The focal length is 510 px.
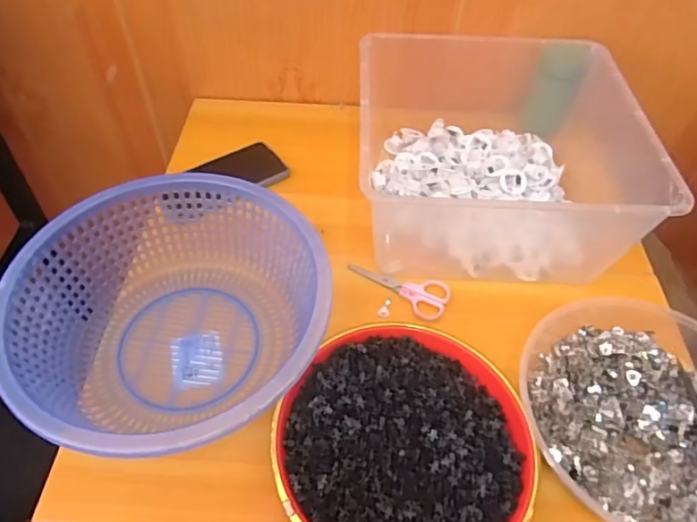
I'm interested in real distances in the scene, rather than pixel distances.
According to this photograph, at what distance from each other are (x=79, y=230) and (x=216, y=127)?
1.034 ft

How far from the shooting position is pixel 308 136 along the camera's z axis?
751 millimetres

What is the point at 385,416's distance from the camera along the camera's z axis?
453 millimetres

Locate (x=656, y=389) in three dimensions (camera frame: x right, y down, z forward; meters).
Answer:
(0.279, 0.117, 0.480)

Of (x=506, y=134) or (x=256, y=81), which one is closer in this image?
(x=506, y=134)

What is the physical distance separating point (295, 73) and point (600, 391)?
0.571 metres

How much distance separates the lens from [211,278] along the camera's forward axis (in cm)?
57.1

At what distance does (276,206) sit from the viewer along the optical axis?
492 mm

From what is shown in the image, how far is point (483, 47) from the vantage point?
2.202 ft

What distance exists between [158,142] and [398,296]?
53.3 cm

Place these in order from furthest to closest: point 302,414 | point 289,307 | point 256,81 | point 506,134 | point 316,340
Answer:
point 256,81, point 506,134, point 289,307, point 302,414, point 316,340

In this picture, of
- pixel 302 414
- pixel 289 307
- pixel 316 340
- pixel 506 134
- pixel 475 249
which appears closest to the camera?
pixel 316 340

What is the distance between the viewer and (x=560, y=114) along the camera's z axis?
0.699 m

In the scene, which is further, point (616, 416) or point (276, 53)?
point (276, 53)

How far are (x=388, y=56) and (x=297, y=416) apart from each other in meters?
0.473

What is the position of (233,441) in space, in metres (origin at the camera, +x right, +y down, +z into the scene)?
(-0.100, 0.156, 0.441)

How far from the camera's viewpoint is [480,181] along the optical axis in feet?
2.095

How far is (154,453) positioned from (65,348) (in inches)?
7.62

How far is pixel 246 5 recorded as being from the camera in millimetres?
676

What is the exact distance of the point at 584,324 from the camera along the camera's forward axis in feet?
1.753

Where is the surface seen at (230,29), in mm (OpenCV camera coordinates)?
(-163, -319, 699)

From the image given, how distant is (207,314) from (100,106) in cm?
48.5

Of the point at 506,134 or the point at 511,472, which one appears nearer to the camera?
the point at 511,472
